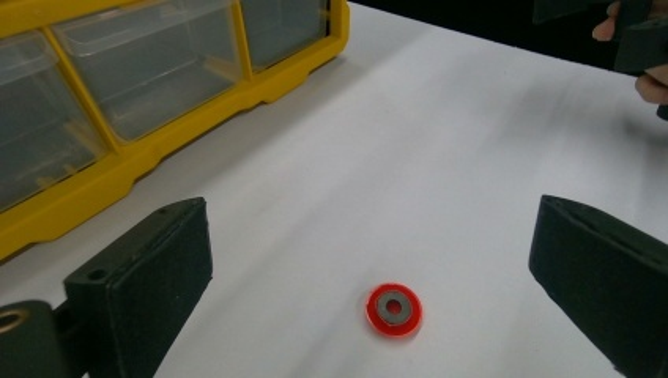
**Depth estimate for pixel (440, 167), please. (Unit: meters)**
0.260m

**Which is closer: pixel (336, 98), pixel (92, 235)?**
pixel (92, 235)

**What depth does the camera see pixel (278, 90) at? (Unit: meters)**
0.313m

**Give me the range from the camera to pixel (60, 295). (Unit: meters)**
0.183m

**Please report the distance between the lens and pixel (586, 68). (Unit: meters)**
0.374m

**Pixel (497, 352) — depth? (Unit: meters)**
0.168m

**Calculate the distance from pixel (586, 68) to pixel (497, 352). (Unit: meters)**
0.357m

